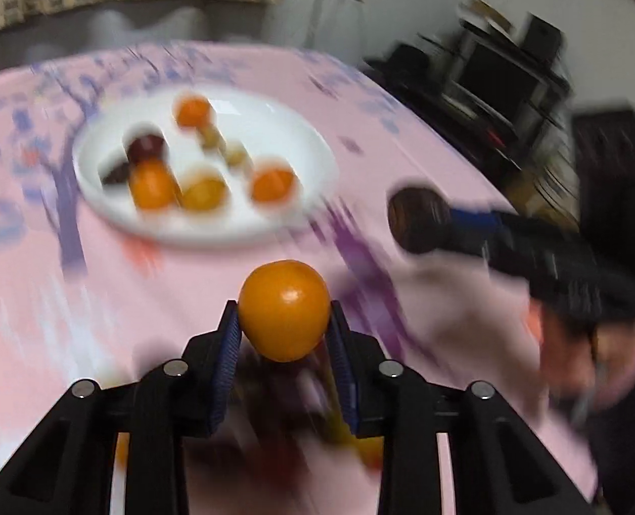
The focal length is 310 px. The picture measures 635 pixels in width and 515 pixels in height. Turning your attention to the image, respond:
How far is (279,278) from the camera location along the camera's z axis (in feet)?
0.348

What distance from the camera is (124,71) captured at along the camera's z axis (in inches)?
13.99

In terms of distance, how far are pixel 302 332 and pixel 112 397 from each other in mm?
63

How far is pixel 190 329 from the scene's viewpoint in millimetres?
183

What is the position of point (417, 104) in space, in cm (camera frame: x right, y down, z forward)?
(40.8, -58.9, 107.4)

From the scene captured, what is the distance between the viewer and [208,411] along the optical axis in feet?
0.224

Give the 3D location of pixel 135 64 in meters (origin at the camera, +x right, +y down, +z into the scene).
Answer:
(-0.293, -0.317, 0.374)

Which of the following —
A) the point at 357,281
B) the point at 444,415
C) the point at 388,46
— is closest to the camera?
the point at 444,415

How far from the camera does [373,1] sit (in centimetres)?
96.6

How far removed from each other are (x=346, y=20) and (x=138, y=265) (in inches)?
50.30

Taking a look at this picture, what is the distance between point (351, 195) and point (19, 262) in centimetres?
31.8

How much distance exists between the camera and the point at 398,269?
0.897 ft

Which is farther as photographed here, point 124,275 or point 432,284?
point 432,284

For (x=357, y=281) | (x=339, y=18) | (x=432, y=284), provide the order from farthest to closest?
(x=339, y=18)
(x=432, y=284)
(x=357, y=281)

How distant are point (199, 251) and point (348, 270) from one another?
0.391 ft

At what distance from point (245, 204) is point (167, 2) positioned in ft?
2.981

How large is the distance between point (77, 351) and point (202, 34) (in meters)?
1.055

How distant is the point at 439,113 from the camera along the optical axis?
1.002 meters

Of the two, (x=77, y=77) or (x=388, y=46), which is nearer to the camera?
(x=77, y=77)

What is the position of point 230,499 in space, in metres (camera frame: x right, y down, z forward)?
(-0.042, 0.135, 0.128)

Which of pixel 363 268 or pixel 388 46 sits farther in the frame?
pixel 388 46

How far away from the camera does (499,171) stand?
94.3cm

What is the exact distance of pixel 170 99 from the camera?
0.309m
